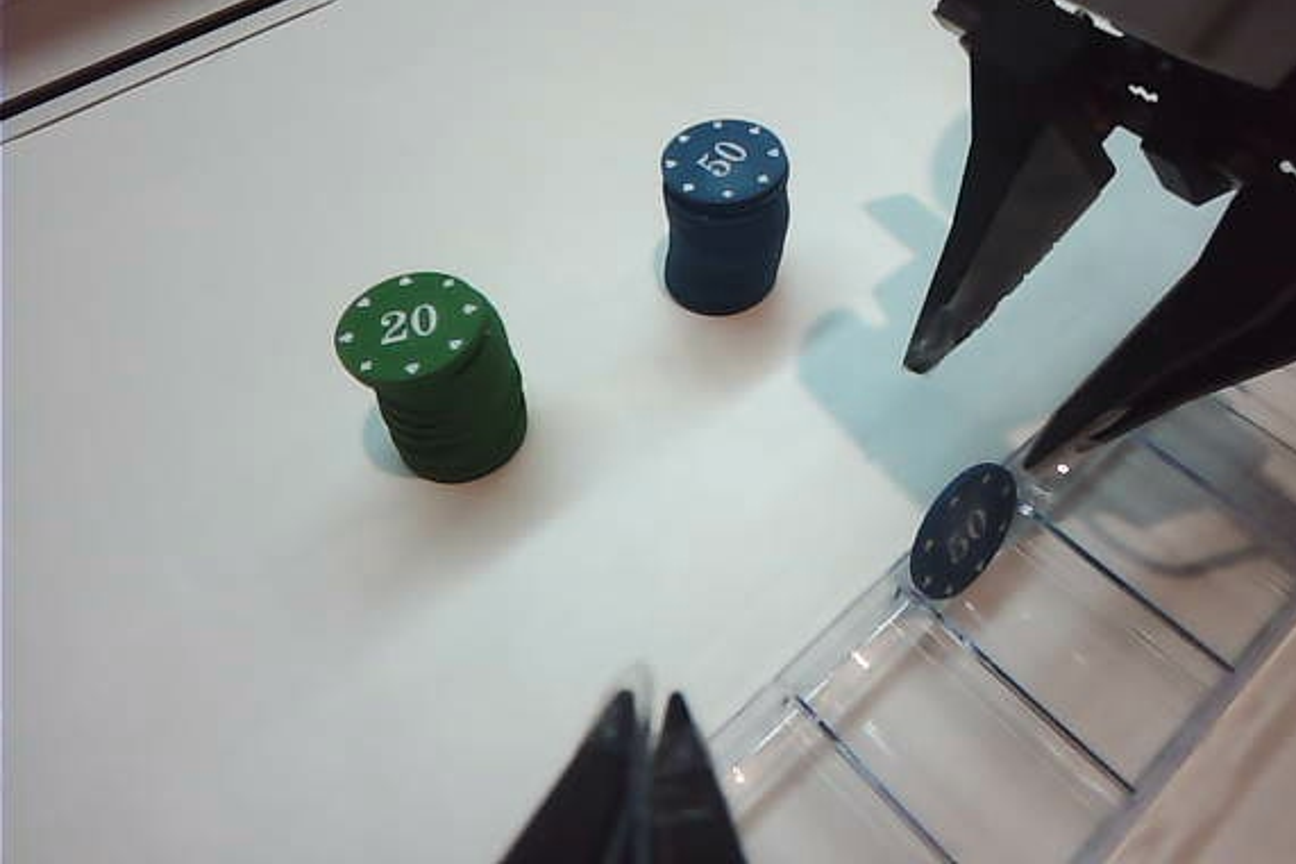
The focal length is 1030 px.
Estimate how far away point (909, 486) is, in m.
0.29
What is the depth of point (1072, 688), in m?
0.25
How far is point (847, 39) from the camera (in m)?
0.43
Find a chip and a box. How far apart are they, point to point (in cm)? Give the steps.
Chip: pixel (965, 531), depth ≈ 25.7 cm
Box: pixel (1135, 685), depth ≈ 25.3 cm
Difference in the image plane ≈ 5.5 cm
Depth difference = 25.7 - 25.3 = 0.4 cm
Straight-line distance = √(difference in the image plane² + depth difference²) = √(5.5² + 0.4²) = 5.5 cm
